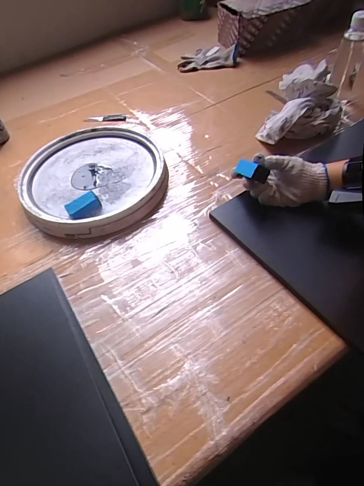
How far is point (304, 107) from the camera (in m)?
0.652
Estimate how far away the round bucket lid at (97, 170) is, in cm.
65.7
